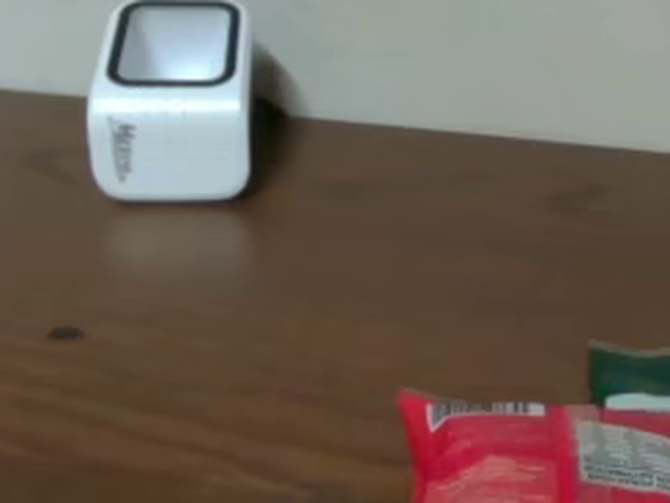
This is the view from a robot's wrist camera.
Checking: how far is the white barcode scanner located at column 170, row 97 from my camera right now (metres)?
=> Roughly 0.482 metres.
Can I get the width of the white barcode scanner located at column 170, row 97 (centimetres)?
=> Looks like 8.6 centimetres.
